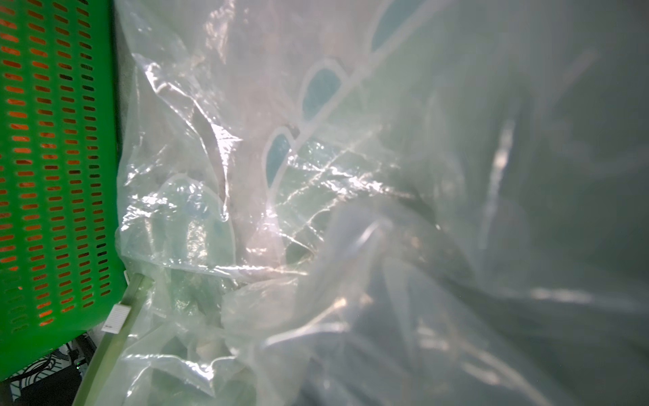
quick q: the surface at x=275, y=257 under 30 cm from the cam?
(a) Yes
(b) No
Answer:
(a) Yes
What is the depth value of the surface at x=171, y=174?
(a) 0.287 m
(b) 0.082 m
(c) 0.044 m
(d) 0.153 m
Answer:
(d) 0.153 m
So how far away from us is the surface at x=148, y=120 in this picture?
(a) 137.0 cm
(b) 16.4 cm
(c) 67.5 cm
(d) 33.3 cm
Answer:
(b) 16.4 cm
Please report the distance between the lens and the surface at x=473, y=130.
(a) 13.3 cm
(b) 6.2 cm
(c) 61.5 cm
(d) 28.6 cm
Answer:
(b) 6.2 cm
